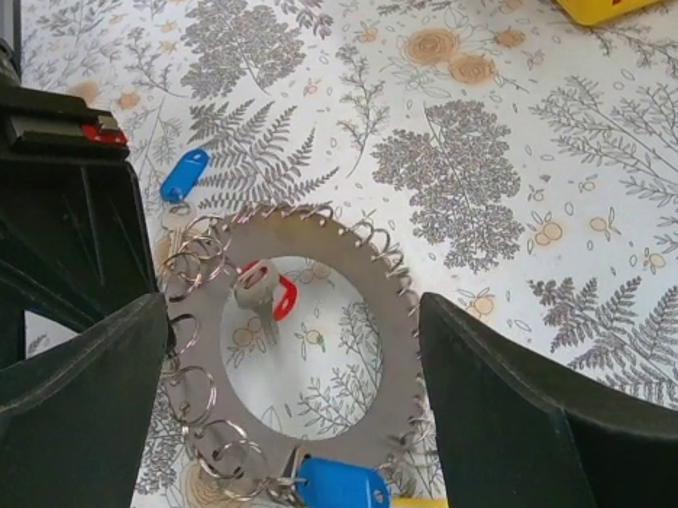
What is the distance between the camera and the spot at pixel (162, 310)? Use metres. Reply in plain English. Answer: In camera coordinates, the spot at pixel (162, 310) has a depth of 0.144 metres.
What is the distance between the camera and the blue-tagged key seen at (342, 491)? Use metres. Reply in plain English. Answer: In camera coordinates, the blue-tagged key seen at (342, 491) has a depth of 0.235 metres.
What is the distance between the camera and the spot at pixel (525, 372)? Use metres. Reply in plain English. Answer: In camera coordinates, the spot at pixel (525, 372) has a depth of 0.094 metres.
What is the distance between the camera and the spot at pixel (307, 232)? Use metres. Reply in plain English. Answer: In camera coordinates, the spot at pixel (307, 232) has a depth of 0.303 metres.
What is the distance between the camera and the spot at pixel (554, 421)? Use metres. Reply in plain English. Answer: In camera coordinates, the spot at pixel (554, 421) has a depth of 0.074 metres.
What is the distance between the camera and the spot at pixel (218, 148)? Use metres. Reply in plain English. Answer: In camera coordinates, the spot at pixel (218, 148) has a depth of 0.412 metres.
